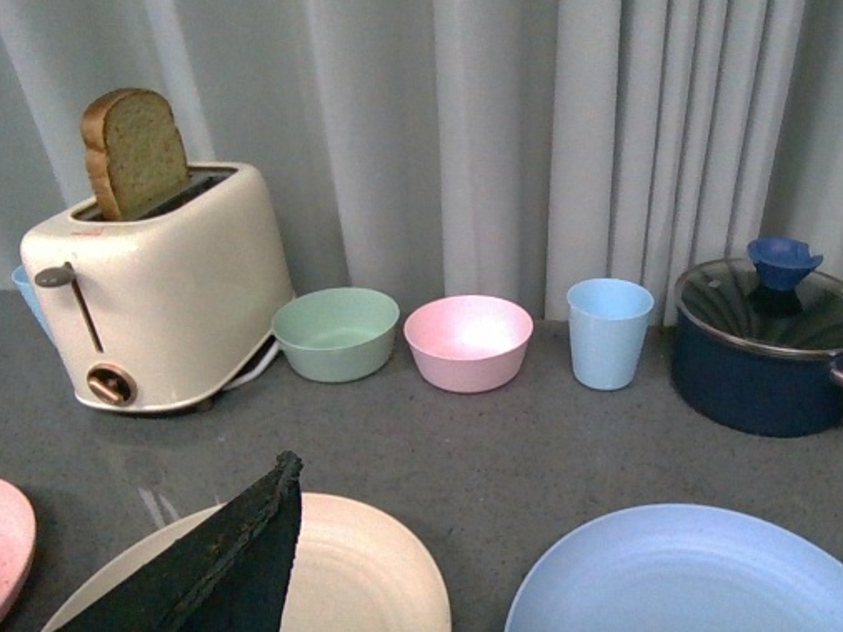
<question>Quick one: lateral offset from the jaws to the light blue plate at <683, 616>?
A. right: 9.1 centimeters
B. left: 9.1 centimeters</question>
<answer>A</answer>
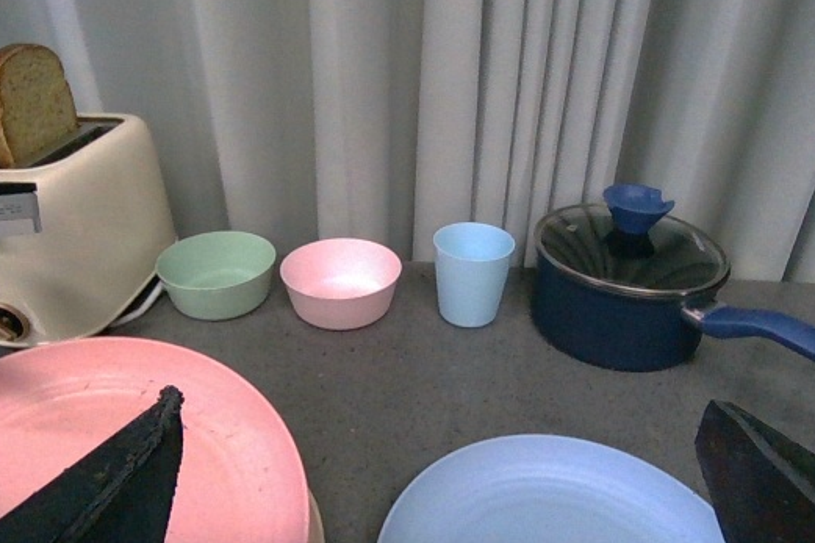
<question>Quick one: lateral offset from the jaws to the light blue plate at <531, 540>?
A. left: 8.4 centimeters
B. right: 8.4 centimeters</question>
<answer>B</answer>
